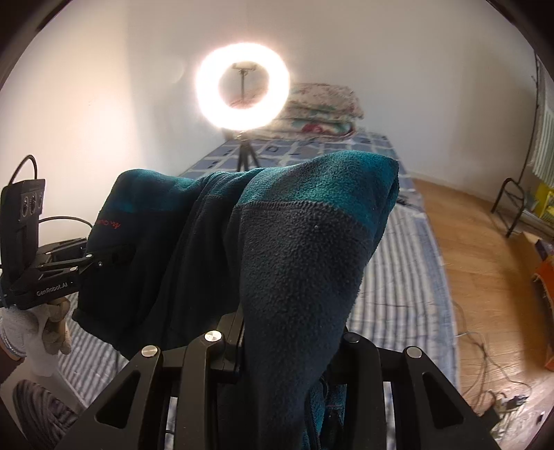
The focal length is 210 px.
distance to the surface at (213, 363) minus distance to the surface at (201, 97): -16.8 inches.
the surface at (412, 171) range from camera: 52.2 inches.
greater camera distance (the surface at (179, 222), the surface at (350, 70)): The surface at (350, 70).
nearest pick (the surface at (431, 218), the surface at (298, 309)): The surface at (298, 309).
